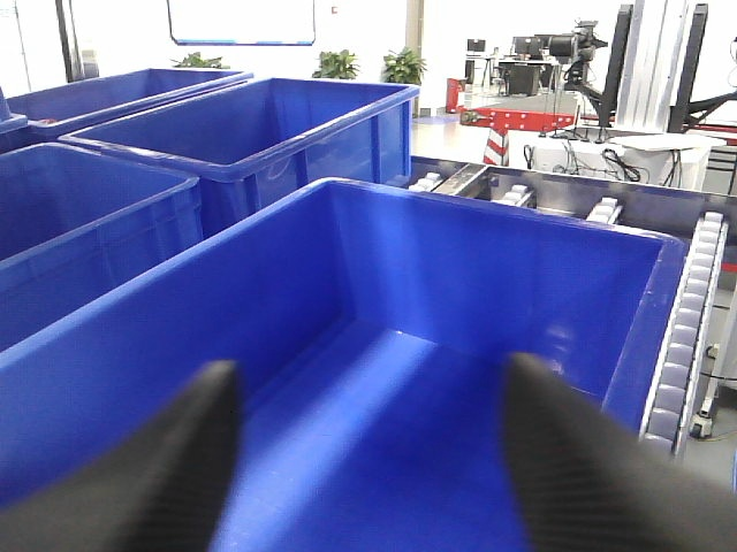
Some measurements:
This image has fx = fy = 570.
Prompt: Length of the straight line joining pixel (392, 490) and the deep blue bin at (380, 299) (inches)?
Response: around 9 inches

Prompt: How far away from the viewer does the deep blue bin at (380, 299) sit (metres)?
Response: around 0.63 metres

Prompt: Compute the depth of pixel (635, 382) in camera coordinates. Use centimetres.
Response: around 31 centimetres

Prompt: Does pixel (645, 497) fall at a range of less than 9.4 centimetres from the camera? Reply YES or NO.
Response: YES

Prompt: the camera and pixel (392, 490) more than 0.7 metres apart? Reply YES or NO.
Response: NO

